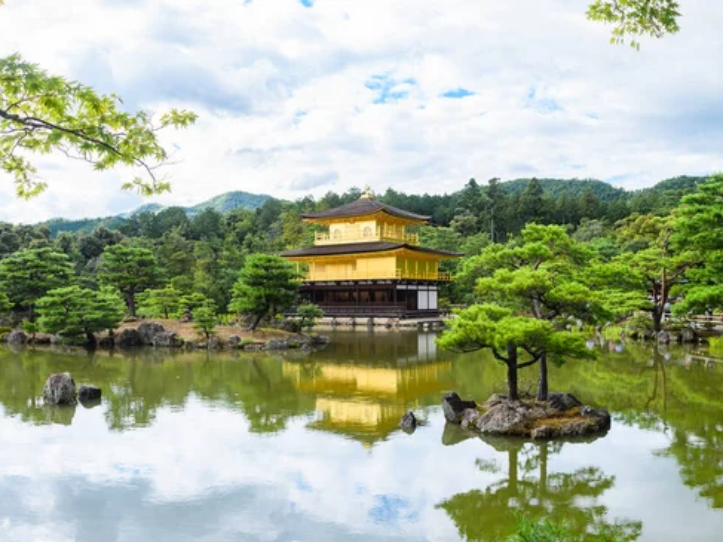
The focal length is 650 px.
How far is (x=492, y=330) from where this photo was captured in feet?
28.2

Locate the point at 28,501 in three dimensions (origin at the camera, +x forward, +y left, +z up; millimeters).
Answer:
(6155, 3174, -2196)

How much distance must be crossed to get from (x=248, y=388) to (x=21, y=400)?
391 centimetres

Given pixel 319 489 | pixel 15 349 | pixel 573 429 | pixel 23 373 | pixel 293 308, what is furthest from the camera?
pixel 293 308

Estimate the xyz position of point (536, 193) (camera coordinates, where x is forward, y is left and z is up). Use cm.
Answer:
(5820, -1568, 691)

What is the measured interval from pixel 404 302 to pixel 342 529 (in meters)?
25.1

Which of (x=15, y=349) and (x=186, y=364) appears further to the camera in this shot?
(x=15, y=349)

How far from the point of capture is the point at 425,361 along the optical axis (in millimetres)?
16252

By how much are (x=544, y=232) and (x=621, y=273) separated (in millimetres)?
1649

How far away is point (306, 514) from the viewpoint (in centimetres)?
580

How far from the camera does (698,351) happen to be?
17313 millimetres

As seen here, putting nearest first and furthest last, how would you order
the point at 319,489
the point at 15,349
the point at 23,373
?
1. the point at 319,489
2. the point at 23,373
3. the point at 15,349

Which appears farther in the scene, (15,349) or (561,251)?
(15,349)

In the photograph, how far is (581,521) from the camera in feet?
18.5

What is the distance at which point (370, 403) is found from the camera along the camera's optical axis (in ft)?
35.2

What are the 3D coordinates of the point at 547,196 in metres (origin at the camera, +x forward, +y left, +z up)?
(60.18, -17.17, 6.87)

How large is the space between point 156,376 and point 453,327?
300 inches

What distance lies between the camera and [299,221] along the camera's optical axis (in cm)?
4789

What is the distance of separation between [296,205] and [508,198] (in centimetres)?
1974

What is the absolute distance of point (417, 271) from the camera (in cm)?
3209

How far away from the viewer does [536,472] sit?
23.1 ft

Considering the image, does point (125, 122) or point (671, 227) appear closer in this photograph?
point (125, 122)

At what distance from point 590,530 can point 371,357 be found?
39.3 feet
